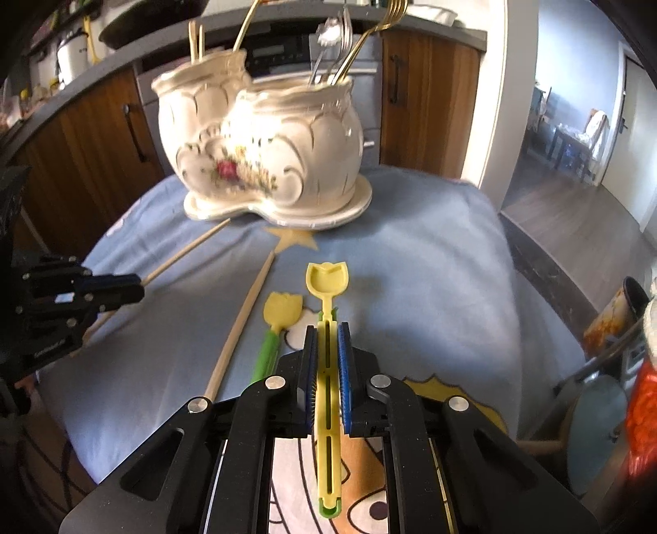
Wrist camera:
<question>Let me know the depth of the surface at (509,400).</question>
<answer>4.2 inches.</answer>
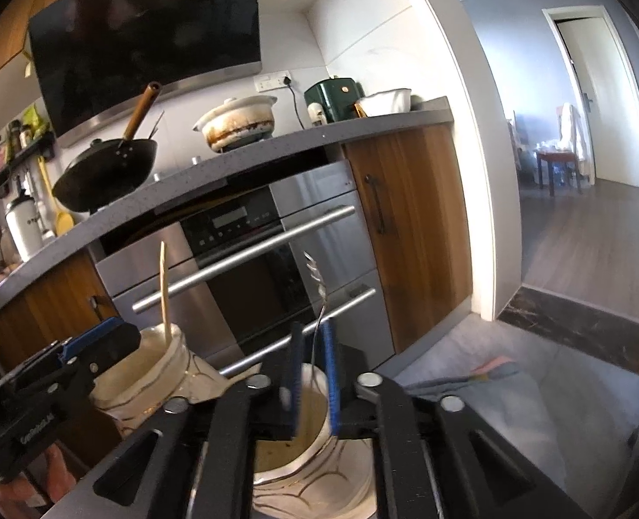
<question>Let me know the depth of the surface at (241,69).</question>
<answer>34.2 inches.</answer>
